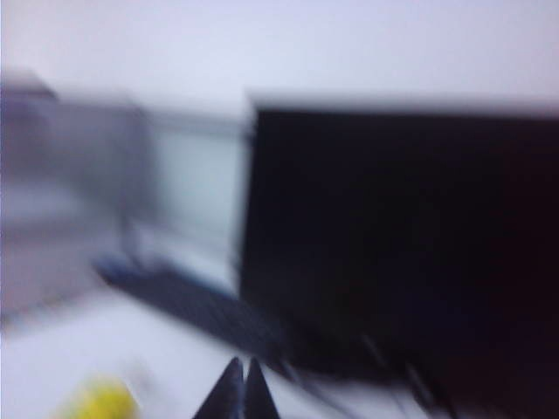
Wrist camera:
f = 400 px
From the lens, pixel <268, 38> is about 27 inches away.
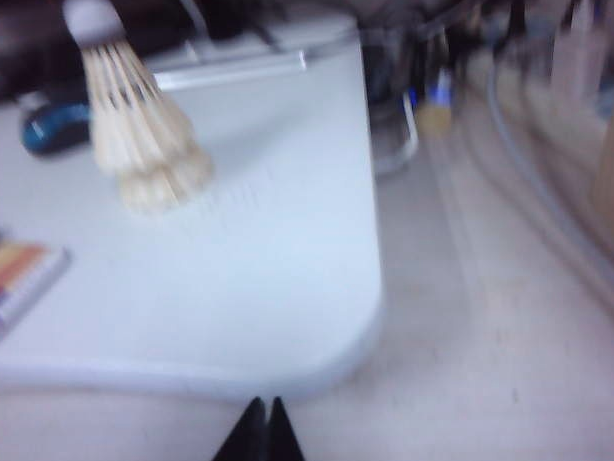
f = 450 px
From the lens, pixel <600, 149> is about 12 inches away.
